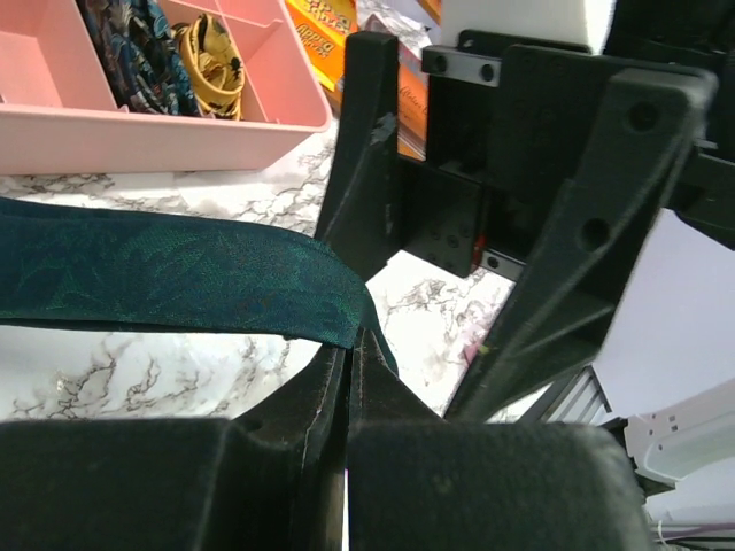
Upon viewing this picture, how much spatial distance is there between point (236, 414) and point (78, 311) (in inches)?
8.94

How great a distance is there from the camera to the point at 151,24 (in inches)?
12.60

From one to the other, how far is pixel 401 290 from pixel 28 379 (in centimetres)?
35.8

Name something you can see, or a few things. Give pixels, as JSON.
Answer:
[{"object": "dark teal tie", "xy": [172, 276]}]

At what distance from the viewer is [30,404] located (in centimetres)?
24.7

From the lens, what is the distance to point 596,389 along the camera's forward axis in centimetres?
84.3

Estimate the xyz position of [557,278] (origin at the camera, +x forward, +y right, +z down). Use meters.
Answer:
(0.129, 0.054, -0.001)

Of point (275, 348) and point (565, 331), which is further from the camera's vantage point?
point (275, 348)

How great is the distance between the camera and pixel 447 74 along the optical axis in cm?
16.8

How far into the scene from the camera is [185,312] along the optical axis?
117 mm

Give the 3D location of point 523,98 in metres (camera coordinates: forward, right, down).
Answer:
(0.146, 0.050, -0.060)

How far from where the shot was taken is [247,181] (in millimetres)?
416

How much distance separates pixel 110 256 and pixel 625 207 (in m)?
0.140

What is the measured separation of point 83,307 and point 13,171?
0.221m

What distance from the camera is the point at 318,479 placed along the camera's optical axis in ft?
0.220

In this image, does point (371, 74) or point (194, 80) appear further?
point (194, 80)

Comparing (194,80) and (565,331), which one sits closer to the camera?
(565,331)

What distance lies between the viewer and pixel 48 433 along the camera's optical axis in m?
0.033
